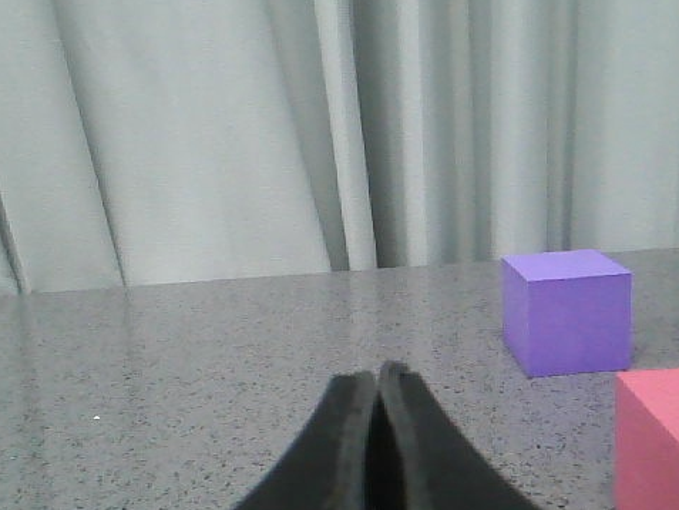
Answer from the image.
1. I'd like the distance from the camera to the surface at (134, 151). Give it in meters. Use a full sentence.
From where the picture was taken, the surface at (134, 151) is about 0.658 meters away.
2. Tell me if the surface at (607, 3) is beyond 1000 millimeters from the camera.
No
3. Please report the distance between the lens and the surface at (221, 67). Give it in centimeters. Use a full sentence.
The camera sees the surface at (221, 67) at a depth of 63.3 centimeters.
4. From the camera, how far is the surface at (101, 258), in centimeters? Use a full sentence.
The depth of the surface at (101, 258) is 67.4 centimeters.
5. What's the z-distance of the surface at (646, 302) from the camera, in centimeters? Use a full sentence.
The range from the camera to the surface at (646, 302) is 52.1 centimeters.
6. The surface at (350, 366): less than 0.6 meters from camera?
Yes
